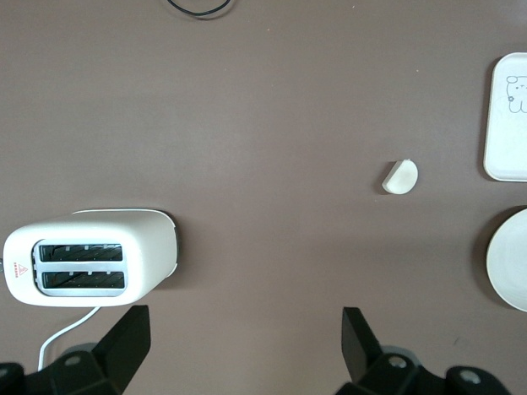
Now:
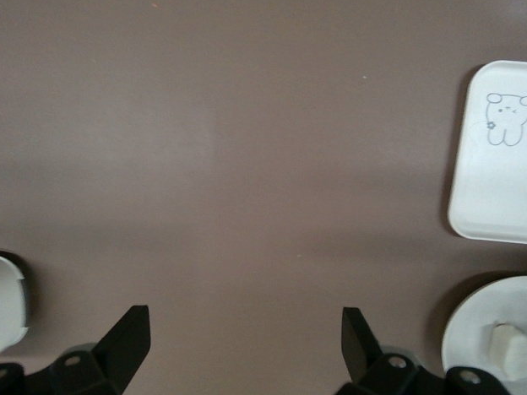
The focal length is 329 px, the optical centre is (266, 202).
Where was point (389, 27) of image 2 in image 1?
[433, 35]
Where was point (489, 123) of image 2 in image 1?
[509, 97]
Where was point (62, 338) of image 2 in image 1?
[201, 273]
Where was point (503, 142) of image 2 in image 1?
[521, 110]
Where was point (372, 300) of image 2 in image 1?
[431, 232]
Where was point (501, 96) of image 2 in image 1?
[517, 78]
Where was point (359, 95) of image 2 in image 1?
[414, 84]
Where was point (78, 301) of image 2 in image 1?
[214, 244]
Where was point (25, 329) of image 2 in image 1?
[176, 265]
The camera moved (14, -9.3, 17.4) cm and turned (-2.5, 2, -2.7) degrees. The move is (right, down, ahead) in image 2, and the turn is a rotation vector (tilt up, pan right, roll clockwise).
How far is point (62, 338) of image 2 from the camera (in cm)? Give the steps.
Same point in image 1: (201, 273)
Lens distortion: small
Without the rotation = (201, 273) rotated by (2.5, -2, 2.7) degrees = (187, 255)
Disparity in x = 187 - 62 = 125 px
Pixels from centre = 187 - 266 = -79 px
Depth = (focal length × move right - pixels from centre × move ahead) / disparity = (329 × 14 - (-79) × 17.4) / 125 = (4606 - (-1374.6)) / 125 = 5980.6 / 125 = 47.8 cm
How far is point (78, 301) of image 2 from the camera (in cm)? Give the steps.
Same point in image 1: (214, 244)
Lens distortion: small
Without the rotation = (214, 244) rotated by (2.5, -2, 2.7) degrees = (201, 227)
Disparity in x = 201 - 78 = 123 px
Pixels from centre = 201 - 266 = -65 px
Depth = (focal length × move right - pixels from centre × move ahead) / disparity = (329 × 14 - (-65) × 17.4) / 123 = (4606 - (-1131)) / 123 = 5737 / 123 = 46.6 cm
